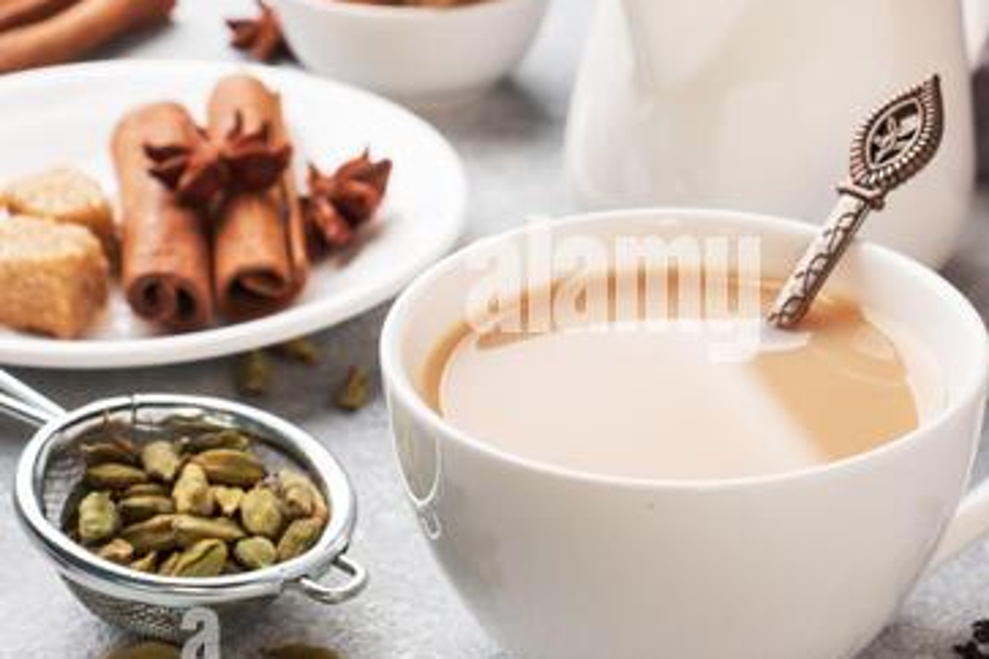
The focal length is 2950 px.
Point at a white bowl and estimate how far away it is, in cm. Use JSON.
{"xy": [412, 39], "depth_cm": 72.9}
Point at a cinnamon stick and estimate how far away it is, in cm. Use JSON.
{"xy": [257, 213], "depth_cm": 65.3}
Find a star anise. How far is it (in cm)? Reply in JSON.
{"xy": [344, 202], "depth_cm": 66.3}
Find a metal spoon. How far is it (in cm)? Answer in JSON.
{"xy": [867, 189], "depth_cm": 54.8}
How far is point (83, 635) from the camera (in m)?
0.543
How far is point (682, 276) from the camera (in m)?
0.556
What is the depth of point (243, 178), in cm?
66.3
